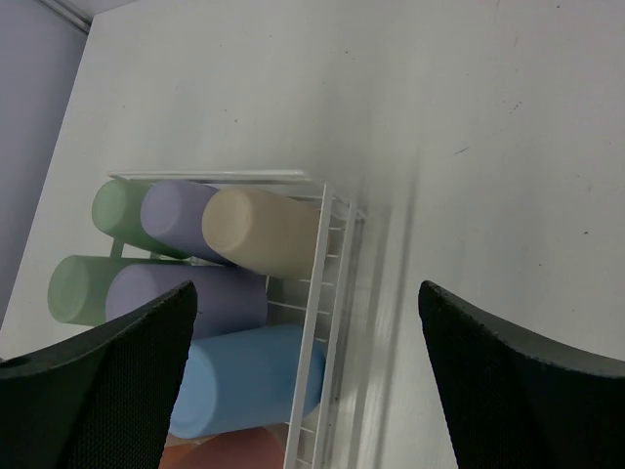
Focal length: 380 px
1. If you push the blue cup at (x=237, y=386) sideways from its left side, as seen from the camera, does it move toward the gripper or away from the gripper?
toward the gripper
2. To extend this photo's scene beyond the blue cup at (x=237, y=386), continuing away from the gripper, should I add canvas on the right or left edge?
left
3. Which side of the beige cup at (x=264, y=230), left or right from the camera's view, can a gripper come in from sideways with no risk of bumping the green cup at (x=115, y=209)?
right
